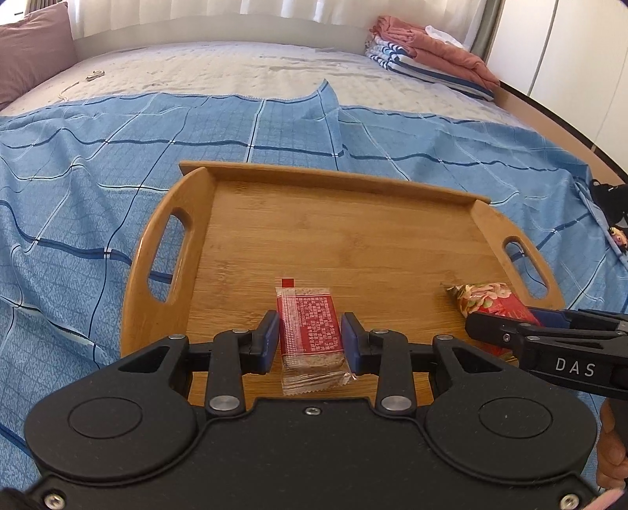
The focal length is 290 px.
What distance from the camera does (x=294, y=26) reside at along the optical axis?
107.6 centimetres

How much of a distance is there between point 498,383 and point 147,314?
0.168m

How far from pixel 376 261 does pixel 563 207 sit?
1.363 feet

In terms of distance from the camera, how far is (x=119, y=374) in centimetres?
6.2

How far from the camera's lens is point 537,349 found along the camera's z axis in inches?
3.91

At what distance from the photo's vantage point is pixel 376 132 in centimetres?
45.1

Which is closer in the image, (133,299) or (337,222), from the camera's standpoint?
(133,299)

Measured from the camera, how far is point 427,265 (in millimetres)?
248

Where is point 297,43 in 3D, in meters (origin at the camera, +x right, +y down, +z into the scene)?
(-0.078, -0.993, 1.150)

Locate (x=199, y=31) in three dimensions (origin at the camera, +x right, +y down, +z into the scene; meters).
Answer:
(-0.525, -1.015, 1.001)

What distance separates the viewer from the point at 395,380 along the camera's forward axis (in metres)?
0.070

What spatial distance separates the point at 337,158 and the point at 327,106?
0.144 m

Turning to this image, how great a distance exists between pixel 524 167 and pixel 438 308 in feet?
1.803

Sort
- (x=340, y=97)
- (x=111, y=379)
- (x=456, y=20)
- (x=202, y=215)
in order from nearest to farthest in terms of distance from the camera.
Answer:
(x=111, y=379), (x=202, y=215), (x=340, y=97), (x=456, y=20)

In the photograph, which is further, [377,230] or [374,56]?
[374,56]

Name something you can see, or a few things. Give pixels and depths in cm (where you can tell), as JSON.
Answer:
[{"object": "small red-and-clear wrapped snack bar", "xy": [309, 330]}, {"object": "blue sheet", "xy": [78, 197], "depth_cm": 21.9}, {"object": "wooden tray", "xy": [352, 234], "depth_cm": 25.8}, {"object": "dark bag", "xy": [612, 204]}]

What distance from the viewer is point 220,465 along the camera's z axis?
41 mm

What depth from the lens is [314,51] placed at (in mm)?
1047
